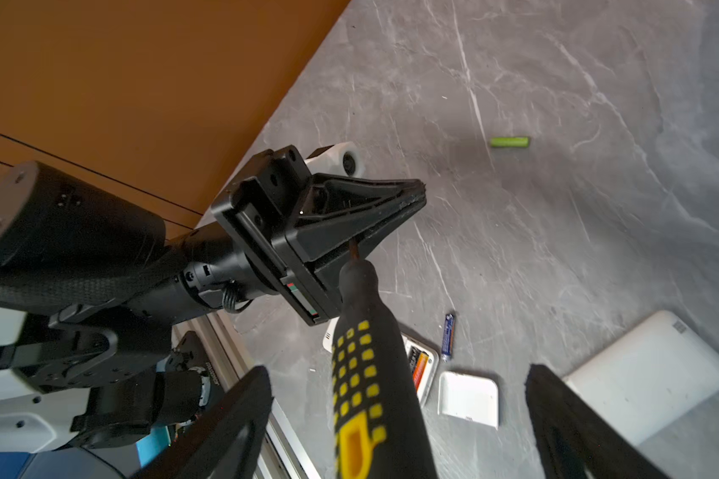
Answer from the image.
Input: With the least rotation, the arm should get the small white cover at 468,397 off the edge of the image. Should the camera yaw right or left?
Output: left
Input: Which vertical edge of the frame is not the closest one to the light green battery at 509,141, left or right?
Output: left
Input: Of left or right, which half of the picture lacks the light green battery at 509,141?
Output: left
